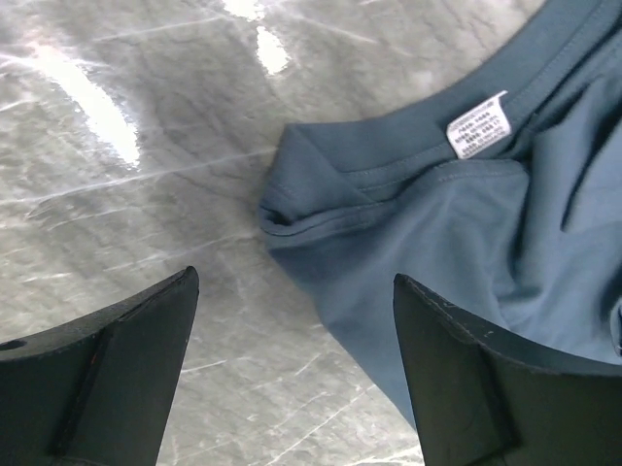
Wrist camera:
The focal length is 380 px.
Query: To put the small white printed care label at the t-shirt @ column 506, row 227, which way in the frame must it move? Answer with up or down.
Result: down
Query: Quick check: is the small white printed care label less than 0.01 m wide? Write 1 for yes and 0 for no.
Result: 0
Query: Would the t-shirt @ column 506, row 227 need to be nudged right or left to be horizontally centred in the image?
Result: left
